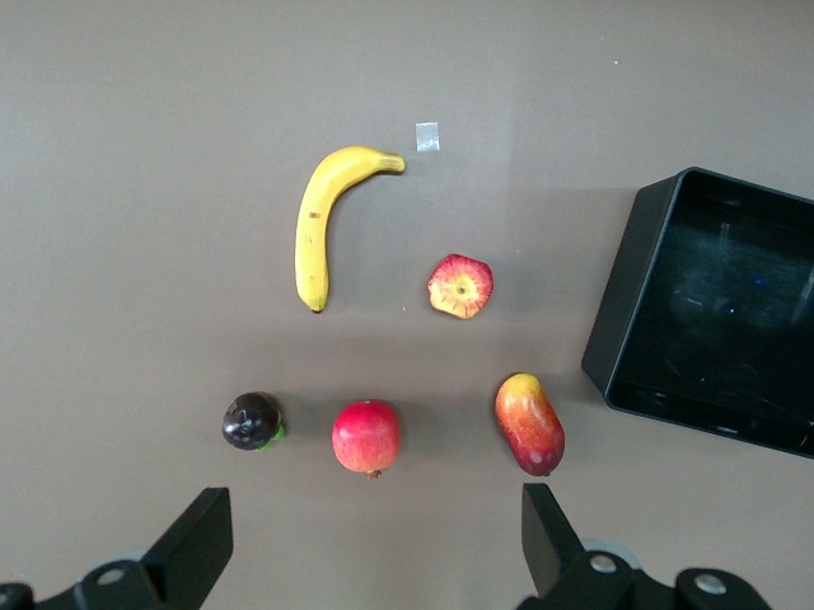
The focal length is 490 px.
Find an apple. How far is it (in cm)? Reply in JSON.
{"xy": [462, 285], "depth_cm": 49.9}
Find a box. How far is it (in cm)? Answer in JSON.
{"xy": [702, 339], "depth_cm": 57.5}
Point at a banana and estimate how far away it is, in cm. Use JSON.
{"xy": [351, 164], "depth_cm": 50.8}
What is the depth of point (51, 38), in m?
0.511
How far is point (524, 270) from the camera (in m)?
0.560
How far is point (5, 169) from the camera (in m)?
0.532
